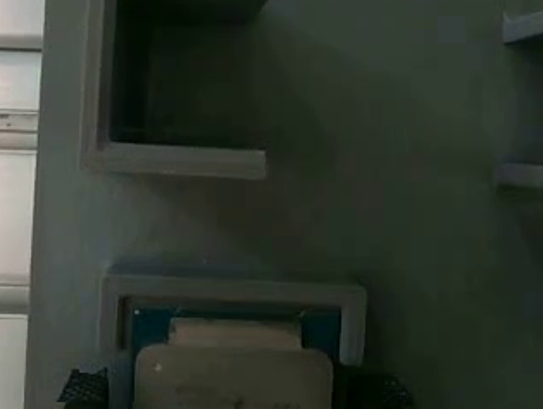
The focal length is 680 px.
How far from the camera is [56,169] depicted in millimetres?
153

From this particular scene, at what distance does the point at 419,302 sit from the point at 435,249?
0.043 feet

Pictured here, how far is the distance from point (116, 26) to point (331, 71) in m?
0.058

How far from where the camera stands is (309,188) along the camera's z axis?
6.37 inches

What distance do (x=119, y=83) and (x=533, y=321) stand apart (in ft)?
0.373

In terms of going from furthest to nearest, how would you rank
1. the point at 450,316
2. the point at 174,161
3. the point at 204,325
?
the point at 450,316 > the point at 204,325 > the point at 174,161

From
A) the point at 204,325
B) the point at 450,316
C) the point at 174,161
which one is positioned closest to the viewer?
the point at 174,161

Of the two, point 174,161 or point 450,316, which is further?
point 450,316

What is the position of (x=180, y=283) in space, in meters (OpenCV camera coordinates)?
(-0.020, 0.017, 0.149)

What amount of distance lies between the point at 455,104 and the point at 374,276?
1.76 inches

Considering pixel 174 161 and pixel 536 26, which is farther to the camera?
pixel 536 26

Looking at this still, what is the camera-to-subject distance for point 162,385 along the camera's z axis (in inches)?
5.77

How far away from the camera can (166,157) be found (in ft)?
0.386

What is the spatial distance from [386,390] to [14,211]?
92mm

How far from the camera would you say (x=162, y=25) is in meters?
0.150

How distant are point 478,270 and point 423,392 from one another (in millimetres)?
32

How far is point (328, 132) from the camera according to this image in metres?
0.161

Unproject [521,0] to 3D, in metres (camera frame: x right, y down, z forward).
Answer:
(0.059, -0.048, 0.164)

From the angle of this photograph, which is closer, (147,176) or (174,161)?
(174,161)

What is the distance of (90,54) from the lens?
0.381 ft

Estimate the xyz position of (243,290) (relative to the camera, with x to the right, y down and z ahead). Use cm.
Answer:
(-0.6, 1.8, 15.0)

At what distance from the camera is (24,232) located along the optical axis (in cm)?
15.9

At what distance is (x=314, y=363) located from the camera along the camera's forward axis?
0.501 feet
